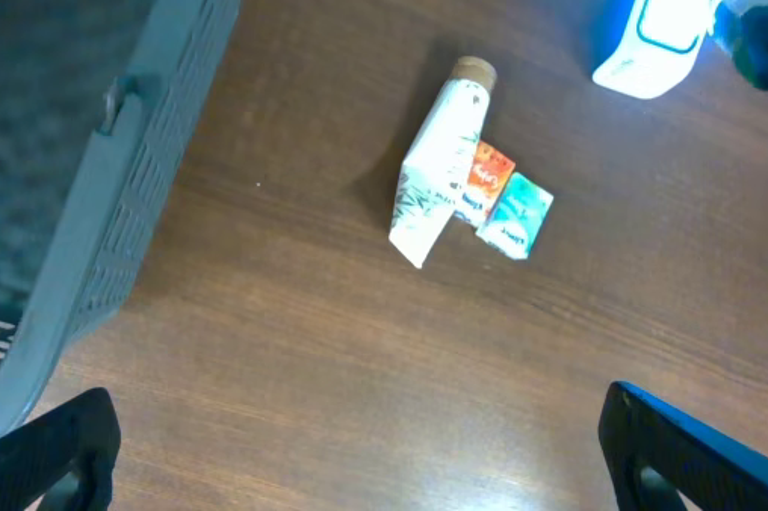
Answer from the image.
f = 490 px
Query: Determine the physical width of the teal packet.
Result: 52 mm
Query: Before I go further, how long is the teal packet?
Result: 77 mm
